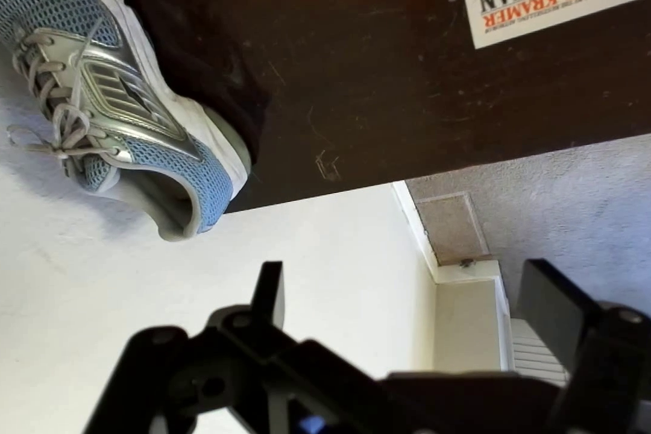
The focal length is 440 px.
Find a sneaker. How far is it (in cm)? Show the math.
Position in the image: (146, 152)
Opposite edges: (46, 152), (156, 57)
Size in the image = √((156 - 46)² + (152 - 57)²) = 145 px
True size ≈ 11.2 cm
Distance from the camera = focal length · true size / size in the image = 440 · 11.2 / 145 = 34.0 cm
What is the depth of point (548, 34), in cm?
29.7
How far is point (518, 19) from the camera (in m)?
0.25
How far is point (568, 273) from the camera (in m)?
1.66
